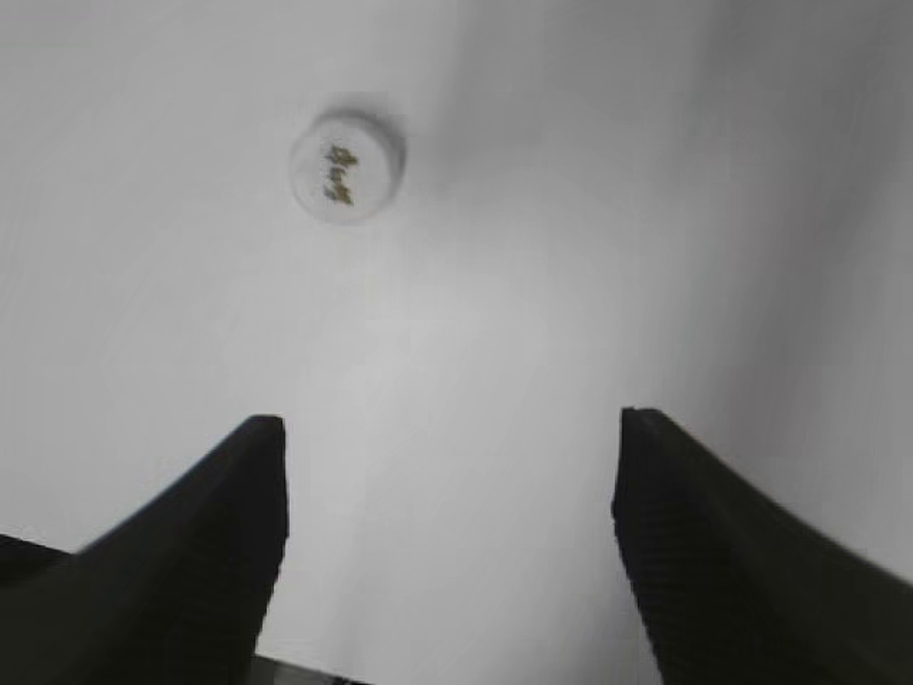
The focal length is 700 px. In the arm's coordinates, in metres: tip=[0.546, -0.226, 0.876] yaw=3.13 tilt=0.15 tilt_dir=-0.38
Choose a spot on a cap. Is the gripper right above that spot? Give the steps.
Cap: pixel (347, 167)
Going straight down, the gripper lands at: (489, 298)
Offset right in the image ≈ -0.037 m
Offset up in the image ≈ 0.038 m
Image right, in the arm's axes = (cos(yaw), sin(yaw)) = (cos(3.13), sin(3.13)) = (-1.000, 0.012)
Image up, in the arm's axes = (-sin(yaw), cos(yaw)) = (-0.012, -1.000)
Move = offset right × image right + offset up × image up = -0.037 × (-1.000, 0.012) + 0.038 × (-0.012, -1.000) = (0.037, -0.038) m
Target = tip + move = (0.546, -0.226) + (0.037, -0.038) = (0.583, -0.264) m
Length of the move = √(0.037² + (-0.038)²) = 0.053 m
Lined up (within 0.02 m)? 0.053 ≥ 0.02, so no
